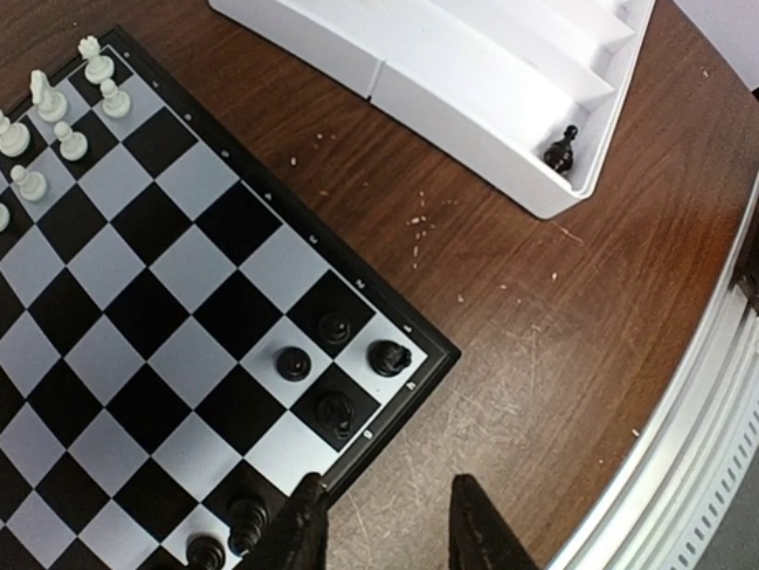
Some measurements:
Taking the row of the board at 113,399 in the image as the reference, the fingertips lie below it.
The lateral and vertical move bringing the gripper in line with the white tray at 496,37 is 0.075 m to the right and 0.106 m up.
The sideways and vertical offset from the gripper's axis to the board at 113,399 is 0.129 m to the left and 0.050 m down.
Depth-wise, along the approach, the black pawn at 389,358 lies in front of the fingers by 0.111 m.
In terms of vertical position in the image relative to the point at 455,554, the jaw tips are further up.
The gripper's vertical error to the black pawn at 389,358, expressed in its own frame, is 0.044 m down.
